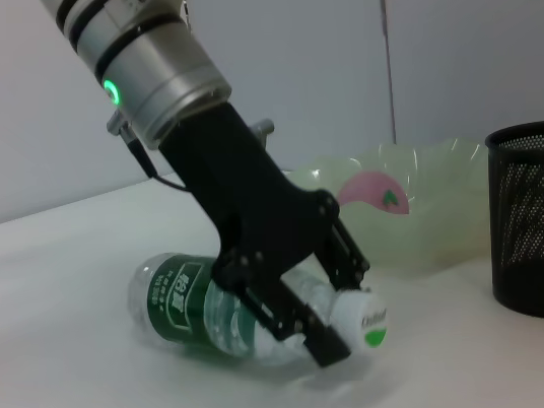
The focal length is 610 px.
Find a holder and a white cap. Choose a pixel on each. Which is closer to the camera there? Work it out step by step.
Holder: at (527, 215), depth ≈ 36.7 cm
White cap: at (360, 318), depth ≈ 31.6 cm
Compare the depths: 31.6 < 36.7
Answer: white cap
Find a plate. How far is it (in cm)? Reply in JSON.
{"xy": [416, 215], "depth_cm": 44.7}
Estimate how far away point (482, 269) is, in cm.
45.5
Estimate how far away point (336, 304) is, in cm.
32.4
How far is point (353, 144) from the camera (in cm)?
73.9
